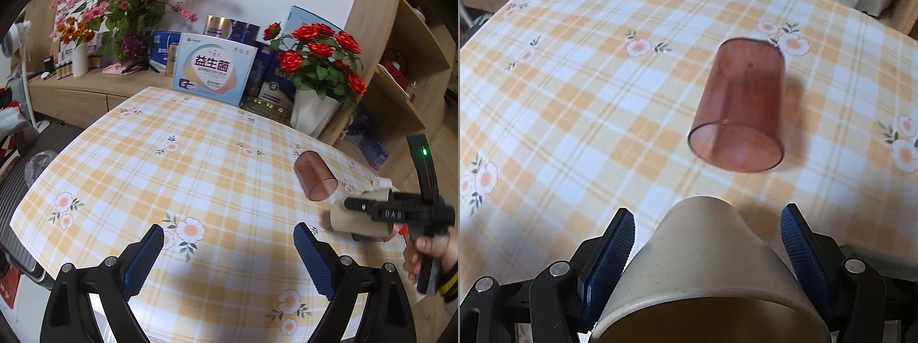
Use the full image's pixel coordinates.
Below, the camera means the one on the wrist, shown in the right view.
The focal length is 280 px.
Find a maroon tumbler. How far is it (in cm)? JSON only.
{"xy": [738, 105], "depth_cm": 17.7}
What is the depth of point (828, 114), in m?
0.250
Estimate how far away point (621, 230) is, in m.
0.097
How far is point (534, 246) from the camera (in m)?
0.199
